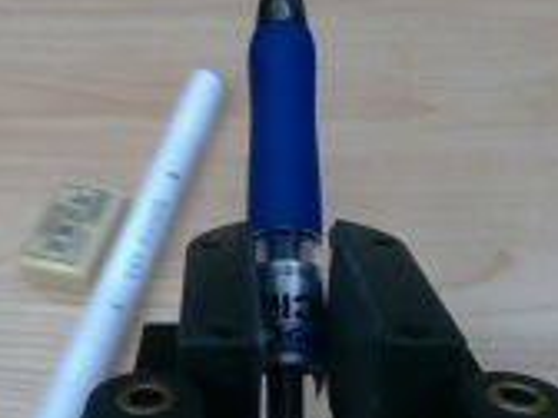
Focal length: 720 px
Roughly how far is the spot at pixel (466,81) from the spot at pixel (58,343) in the actual scene? [mm]
Answer: 156 mm
What's the z-distance of the slim blue plastic pen at (280,140) from the camera? [mm]
Answer: 123 mm
Depth reading at the spot at pixel (14,48)? [mm]
Answer: 283 mm
how far away is the spot at pixel (536,409) from the camera in this shot
[mm]
Answer: 72 mm
Along the viewing direction, how far away is the spot at pixel (466,81)? [mm]
Answer: 249 mm
Report the depth value at the spot at pixel (293,154). [mm]
Answer: 121 mm
Measure the straight-line distance from the spot at pixel (536,409) to the slim blue plastic pen at (280,140). [mm]
Answer: 65 mm
